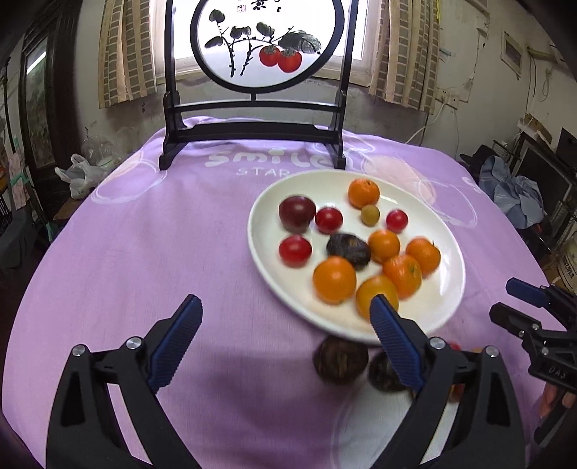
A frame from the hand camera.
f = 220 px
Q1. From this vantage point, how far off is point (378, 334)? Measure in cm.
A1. 9.9

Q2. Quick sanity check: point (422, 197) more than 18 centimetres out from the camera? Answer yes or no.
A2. yes

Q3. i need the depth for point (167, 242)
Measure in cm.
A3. 23.0

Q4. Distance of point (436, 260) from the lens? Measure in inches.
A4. 7.6

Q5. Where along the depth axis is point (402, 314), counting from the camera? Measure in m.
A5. 0.180

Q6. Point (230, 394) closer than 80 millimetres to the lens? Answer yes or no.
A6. no

